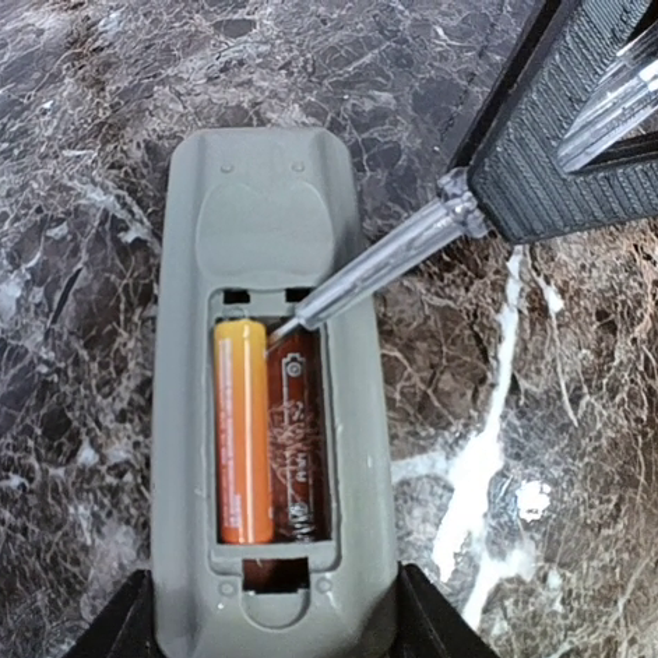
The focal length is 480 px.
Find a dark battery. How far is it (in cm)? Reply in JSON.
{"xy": [295, 359], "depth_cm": 9.9}
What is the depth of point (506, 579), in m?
0.097
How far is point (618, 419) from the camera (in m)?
0.111
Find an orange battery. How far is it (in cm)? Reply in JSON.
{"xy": [242, 391], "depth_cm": 9.1}
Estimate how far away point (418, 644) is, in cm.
7.1
